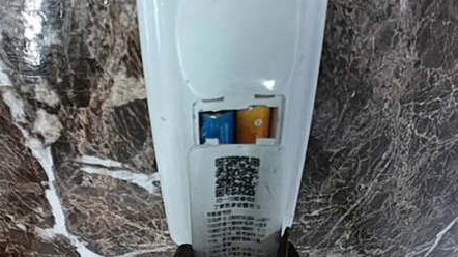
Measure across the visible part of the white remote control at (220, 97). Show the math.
Physical span ≈ 4.7 cm
Endpoints: (147, 98), (314, 96)
Apparent span = sqrt((314 - 147)^2 + (98 - 96)^2) = 167 px
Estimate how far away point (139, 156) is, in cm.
12.3
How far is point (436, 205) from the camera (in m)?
0.174
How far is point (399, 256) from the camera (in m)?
0.198
